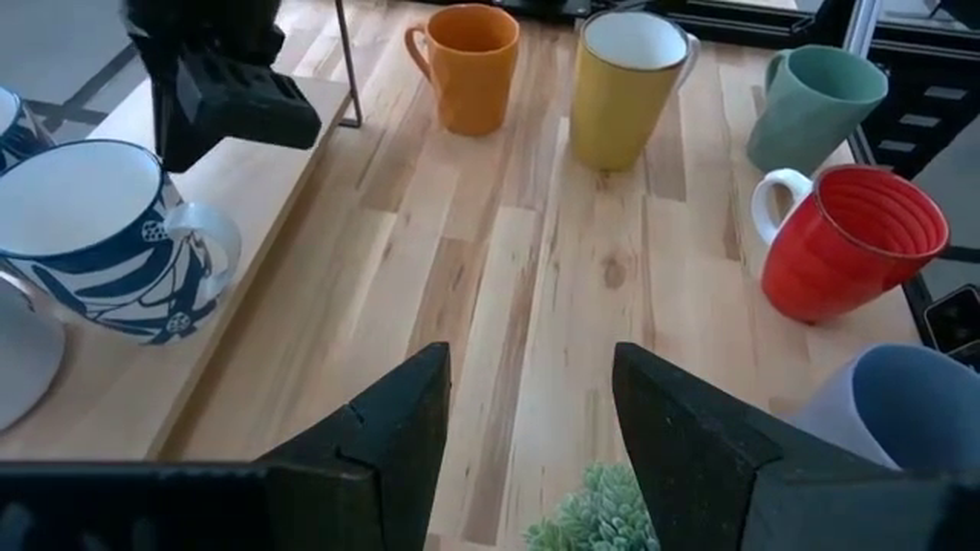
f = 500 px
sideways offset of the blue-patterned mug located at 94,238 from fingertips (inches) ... left: 8
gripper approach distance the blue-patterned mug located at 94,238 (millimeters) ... 137
